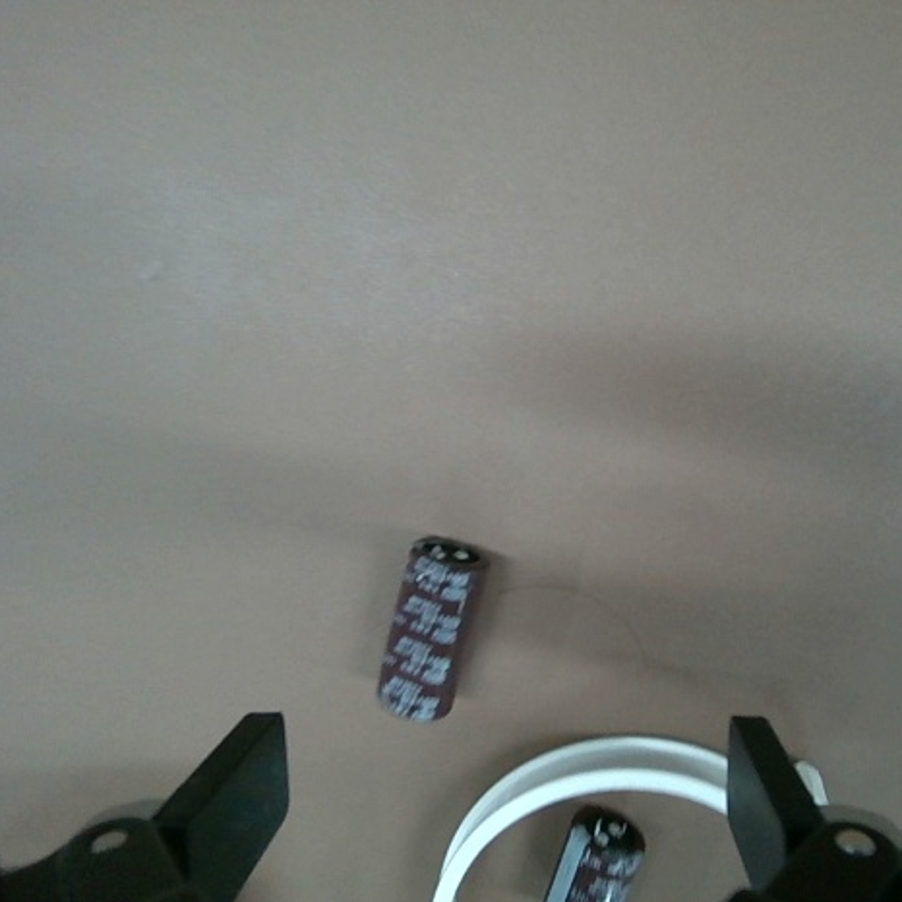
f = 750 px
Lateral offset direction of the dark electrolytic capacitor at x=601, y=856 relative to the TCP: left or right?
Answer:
Right.
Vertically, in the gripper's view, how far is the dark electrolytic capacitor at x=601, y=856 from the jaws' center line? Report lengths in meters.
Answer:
Down: 0.094 m.
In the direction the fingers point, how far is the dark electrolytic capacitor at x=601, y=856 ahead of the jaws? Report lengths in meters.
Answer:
0.111 m.
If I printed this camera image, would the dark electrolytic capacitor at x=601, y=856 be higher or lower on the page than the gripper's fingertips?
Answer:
Lower.
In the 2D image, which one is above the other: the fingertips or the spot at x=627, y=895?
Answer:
The fingertips.
